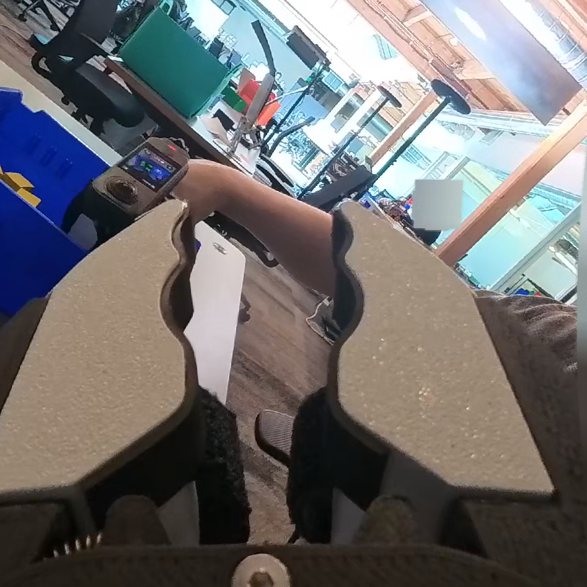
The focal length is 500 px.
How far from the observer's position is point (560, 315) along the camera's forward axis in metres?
0.456

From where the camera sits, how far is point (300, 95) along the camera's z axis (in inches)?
145.69

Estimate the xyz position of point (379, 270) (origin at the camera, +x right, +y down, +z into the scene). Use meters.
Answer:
(0.017, -0.005, 0.101)

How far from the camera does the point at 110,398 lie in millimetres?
74

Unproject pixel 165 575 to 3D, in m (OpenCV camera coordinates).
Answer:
(-0.013, 0.028, 0.053)

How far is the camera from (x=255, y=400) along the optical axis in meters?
2.210

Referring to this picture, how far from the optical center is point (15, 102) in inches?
21.48

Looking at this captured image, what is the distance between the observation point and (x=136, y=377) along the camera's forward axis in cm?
7.7

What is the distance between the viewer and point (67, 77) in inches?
86.49

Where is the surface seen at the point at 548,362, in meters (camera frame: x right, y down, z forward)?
(0.040, 0.010, 0.083)

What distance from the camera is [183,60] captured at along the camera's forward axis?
1953 mm

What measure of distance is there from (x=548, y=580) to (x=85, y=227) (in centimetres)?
45.4

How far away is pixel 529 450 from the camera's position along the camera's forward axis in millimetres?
71
